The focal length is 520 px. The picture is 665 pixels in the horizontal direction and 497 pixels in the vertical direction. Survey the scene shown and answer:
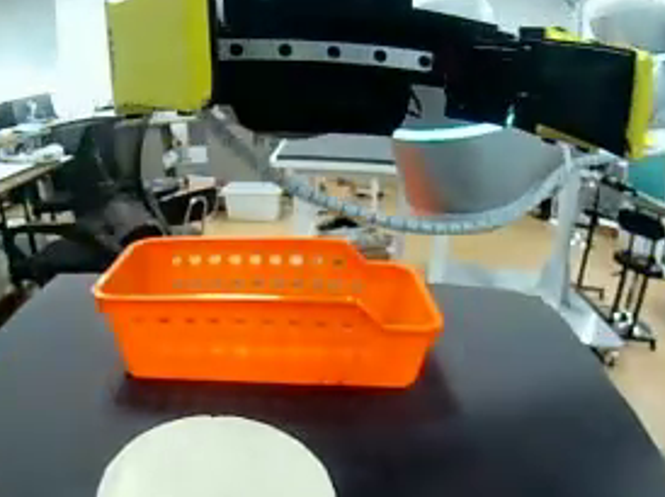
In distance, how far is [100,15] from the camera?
4.672 m

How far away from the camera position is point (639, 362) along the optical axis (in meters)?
2.149

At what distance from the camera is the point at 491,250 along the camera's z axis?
3365mm

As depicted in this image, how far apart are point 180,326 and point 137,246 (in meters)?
0.139

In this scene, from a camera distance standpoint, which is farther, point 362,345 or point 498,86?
point 362,345

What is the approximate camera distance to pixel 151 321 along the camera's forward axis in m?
0.399

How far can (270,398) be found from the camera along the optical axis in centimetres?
41.4

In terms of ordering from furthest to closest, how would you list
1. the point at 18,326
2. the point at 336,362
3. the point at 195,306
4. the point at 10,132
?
the point at 10,132
the point at 18,326
the point at 336,362
the point at 195,306

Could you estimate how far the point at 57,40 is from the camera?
4713 mm

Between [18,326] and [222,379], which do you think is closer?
[222,379]

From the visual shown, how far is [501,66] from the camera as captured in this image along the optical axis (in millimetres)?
173

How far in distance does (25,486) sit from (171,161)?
3.822 meters

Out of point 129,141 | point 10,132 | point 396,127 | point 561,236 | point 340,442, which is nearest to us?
point 396,127

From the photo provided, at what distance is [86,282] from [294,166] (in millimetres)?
1114

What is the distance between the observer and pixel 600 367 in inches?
20.57

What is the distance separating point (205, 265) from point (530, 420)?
35.2 centimetres

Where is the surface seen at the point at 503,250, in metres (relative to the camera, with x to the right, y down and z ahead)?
(1.166, -0.041, 3.401)

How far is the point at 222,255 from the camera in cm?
52.5

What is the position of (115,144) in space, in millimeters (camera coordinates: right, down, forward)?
(-751, -412, 1741)

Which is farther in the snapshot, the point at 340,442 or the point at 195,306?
the point at 195,306

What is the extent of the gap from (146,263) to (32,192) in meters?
2.533

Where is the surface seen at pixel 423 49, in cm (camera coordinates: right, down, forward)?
(3.3, -6.8, 16.3)

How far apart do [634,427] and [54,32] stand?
5.869 meters
